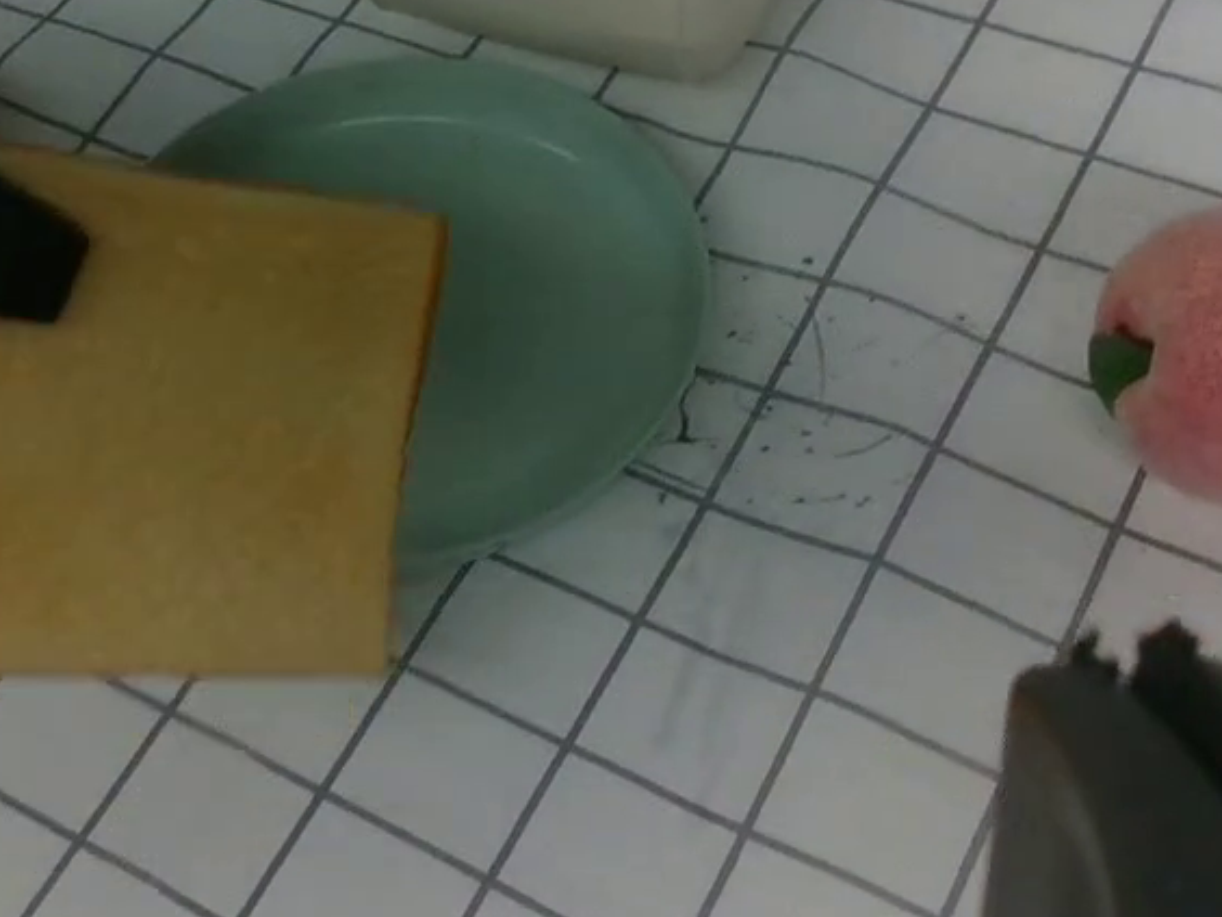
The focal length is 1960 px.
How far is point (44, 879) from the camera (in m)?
0.493
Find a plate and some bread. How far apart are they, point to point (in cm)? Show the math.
Plate: at (462, 139), depth ≈ 61.8 cm
Bread: at (165, 447), depth ≈ 43.4 cm
Difference in the image plane ≈ 11.5 cm
Depth difference = 61.8 - 43.4 = 18.4 cm
Total distance = √(difference in the image plane² + depth difference²) = √(11.5² + 18.4²) = 21.7 cm
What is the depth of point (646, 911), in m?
0.465
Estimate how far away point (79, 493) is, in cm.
43.0
